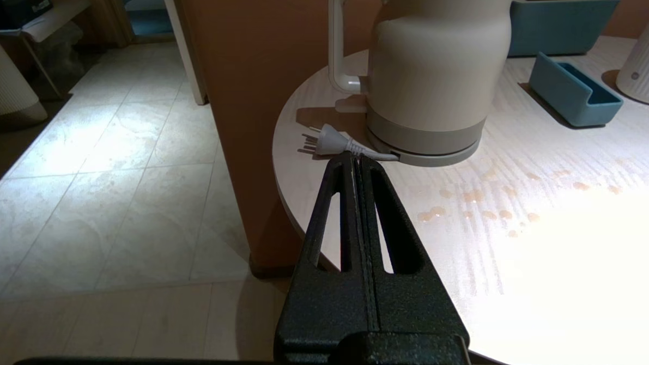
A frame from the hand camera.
**Question:** Which is farther from the spot the photo was taken from, the point at (x=437, y=156) or the point at (x=626, y=70)?
**Answer:** The point at (x=626, y=70)

**Question:** I'd like the distance from the camera to the point at (x=264, y=297). I need it in centimetres.
**Answer:** Approx. 116.9 cm

**Question:** Find the distance between the point at (x=389, y=166) and the camera. I need it in centimetres.
**Answer:** Approx. 43.2 cm

**Question:** Is the point at (x=145, y=78) nearer the camera than the point at (x=159, y=316), or is it the reverse?
**Answer:** The point at (x=159, y=316)

**Question:** If I drew a straight line from the point at (x=626, y=70) to the point at (x=159, y=316), how long would it be? I need it in centimetres.
**Answer:** Approx. 128.5 cm

**Question:** how about the point at (x=106, y=121), is it farther than 100 cm from the camera
**Answer:** Yes

**Question:** Estimate the real-world distance between the point at (x=145, y=78) and the point at (x=106, y=121). I need it in centimetres.
**Answer:** Approx. 49.5 cm

